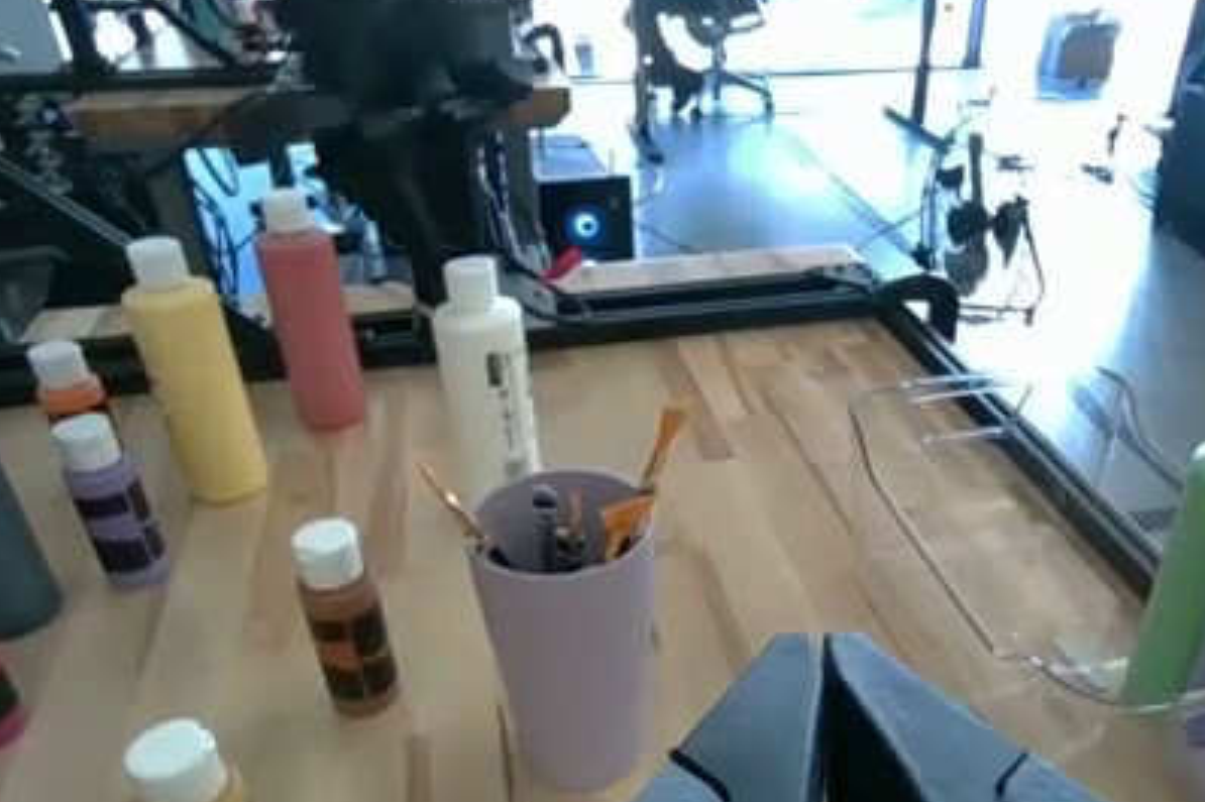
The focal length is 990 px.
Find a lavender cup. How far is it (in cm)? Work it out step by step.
Position in the image: (573, 631)
Endpoints: (488, 631), (649, 631)
Apparent span = 649 - 488 = 161 px
Real span: about 6.5 cm
Depth = focal length * real span / apparent span = 990 * 6.5 / 161 = 40.0 cm
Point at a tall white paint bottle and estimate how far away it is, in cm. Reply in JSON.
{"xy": [485, 373], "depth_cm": 53.6}
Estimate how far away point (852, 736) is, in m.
0.09
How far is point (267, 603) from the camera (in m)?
0.55
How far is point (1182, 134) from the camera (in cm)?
331.2
